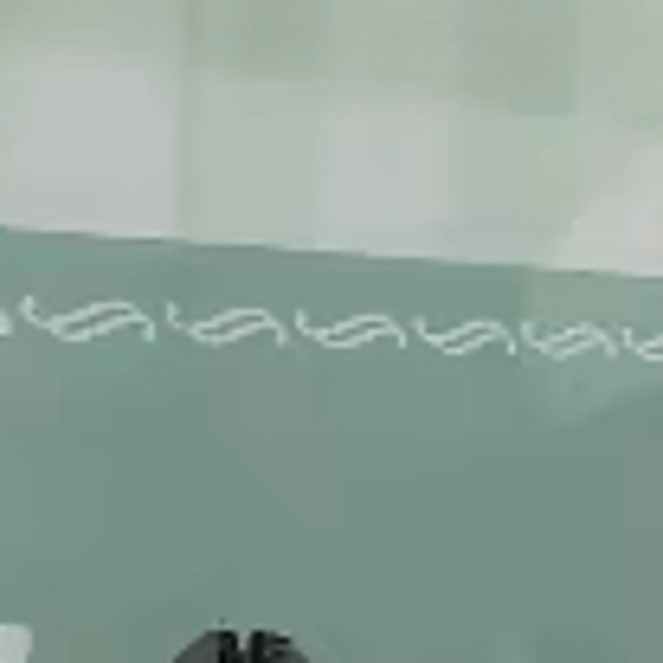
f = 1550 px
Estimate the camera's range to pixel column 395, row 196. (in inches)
approx. 15.5 in
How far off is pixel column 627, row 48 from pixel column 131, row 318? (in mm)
approx. 171 mm
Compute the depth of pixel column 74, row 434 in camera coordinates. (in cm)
approx. 34.3 cm
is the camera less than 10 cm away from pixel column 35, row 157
no
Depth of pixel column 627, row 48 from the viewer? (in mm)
approx. 439 mm
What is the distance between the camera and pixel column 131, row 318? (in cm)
approx. 35.3 cm
